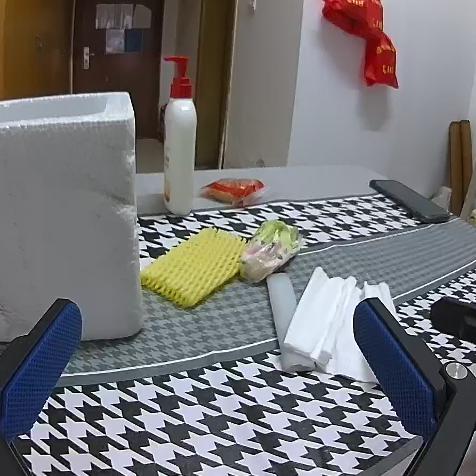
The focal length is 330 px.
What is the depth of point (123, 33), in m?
3.288
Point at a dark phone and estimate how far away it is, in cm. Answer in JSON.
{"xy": [409, 201], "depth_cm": 49.5}
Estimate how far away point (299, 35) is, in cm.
129.7
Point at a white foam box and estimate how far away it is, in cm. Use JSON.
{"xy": [17, 218], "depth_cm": 16.6}
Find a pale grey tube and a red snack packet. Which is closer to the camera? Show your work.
Pale grey tube: pixel (283, 314), depth ≈ 25.5 cm
Red snack packet: pixel (233, 190), depth ≈ 46.1 cm
Compare the depths: 25.5 < 46.1
Answer: pale grey tube
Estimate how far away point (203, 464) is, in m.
0.142
